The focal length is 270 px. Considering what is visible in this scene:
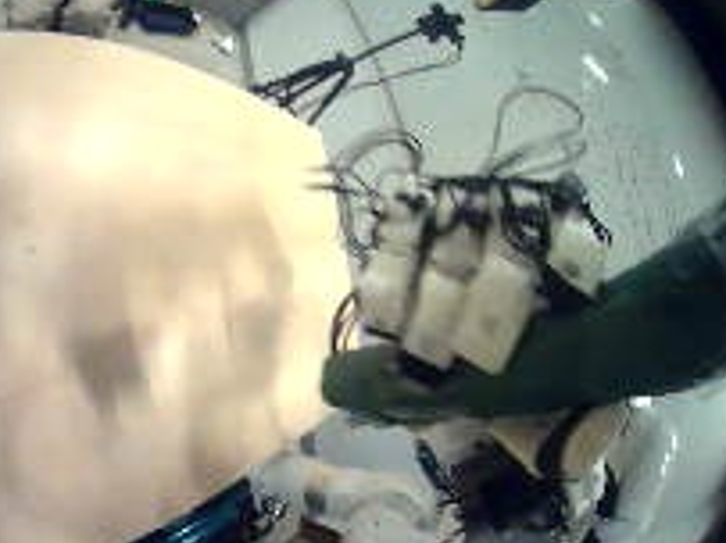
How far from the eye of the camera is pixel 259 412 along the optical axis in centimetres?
39.6

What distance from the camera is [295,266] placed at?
0.56m

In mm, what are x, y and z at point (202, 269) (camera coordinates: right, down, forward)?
(-234, -8, 348)

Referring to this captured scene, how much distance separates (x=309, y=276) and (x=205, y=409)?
37.1cm

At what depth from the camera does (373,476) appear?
36.3 centimetres

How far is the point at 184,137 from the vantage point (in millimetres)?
355

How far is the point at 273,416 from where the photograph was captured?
16.73 inches

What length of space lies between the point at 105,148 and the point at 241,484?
2.002ft

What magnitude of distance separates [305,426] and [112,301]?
1.488 ft

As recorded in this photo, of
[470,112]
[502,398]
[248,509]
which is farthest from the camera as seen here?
[470,112]

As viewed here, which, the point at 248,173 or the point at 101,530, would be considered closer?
the point at 101,530

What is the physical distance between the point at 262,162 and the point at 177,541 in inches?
29.65

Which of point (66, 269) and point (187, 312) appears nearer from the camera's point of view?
point (66, 269)

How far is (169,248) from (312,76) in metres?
0.79

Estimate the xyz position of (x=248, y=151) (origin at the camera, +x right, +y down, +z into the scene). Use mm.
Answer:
(-216, -253, 494)

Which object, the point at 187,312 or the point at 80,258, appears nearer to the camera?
the point at 80,258

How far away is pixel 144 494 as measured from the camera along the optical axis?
183 millimetres

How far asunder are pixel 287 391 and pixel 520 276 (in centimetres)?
49.0

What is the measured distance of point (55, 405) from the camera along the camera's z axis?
5.05 inches

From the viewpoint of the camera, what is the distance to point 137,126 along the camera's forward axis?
0.28 metres

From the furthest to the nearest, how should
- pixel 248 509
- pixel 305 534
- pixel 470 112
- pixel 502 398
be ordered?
pixel 305 534, pixel 470 112, pixel 248 509, pixel 502 398

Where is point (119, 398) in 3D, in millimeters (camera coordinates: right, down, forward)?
(-271, 144, 198)

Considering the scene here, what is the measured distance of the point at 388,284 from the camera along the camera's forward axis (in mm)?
125
